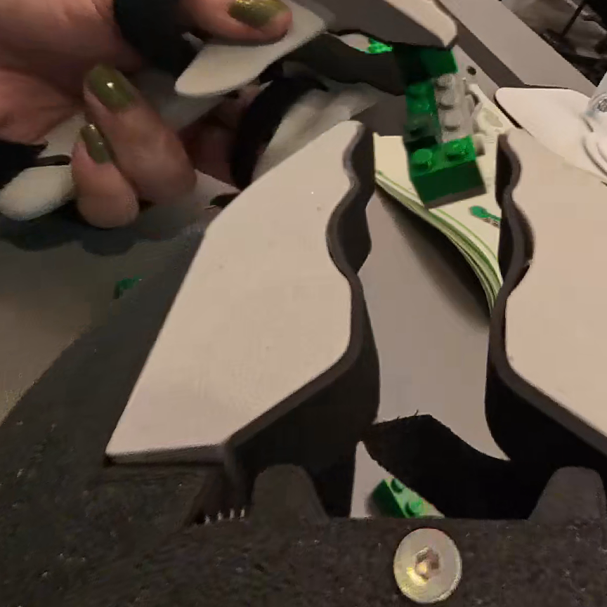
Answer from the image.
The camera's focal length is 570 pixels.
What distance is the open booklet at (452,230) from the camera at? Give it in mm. The camera is 270 mm from the open booklet at (452,230).
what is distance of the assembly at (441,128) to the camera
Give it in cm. Depth: 13.8 cm.
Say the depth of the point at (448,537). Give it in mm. It's about 56 mm away.
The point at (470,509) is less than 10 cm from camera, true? no
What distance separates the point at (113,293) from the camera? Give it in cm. The depth is 22.1 cm.
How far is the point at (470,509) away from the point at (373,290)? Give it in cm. Roughly 9.6 cm.
